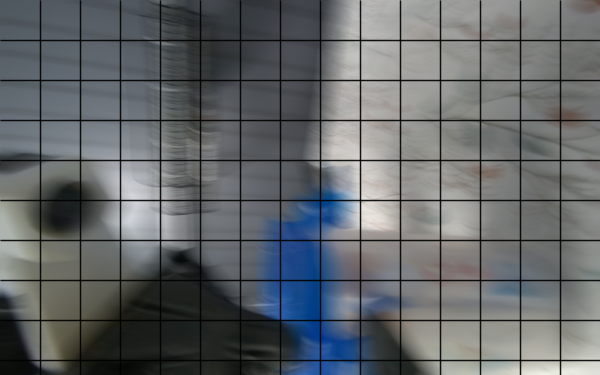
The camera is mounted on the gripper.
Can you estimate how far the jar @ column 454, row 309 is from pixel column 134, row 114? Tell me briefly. I get 70.2 centimeters.
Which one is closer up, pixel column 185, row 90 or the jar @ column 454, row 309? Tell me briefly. The jar @ column 454, row 309 is closer to the camera.
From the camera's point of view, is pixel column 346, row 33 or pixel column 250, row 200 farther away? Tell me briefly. Pixel column 250, row 200 is farther.
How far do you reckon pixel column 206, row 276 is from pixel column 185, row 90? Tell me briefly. I'd say 54.0 centimeters.
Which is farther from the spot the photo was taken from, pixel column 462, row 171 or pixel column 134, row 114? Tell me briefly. Pixel column 134, row 114 sits farther back.
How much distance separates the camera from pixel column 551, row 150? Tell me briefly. It's roughly 14.3 centimeters from the lens.
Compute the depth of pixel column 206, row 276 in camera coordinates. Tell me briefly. Depth: 16.4 centimeters.
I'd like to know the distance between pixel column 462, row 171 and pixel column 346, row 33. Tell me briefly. Best guess: 38.5 centimeters.
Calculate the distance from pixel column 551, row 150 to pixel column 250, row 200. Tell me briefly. approx 65.8 centimeters
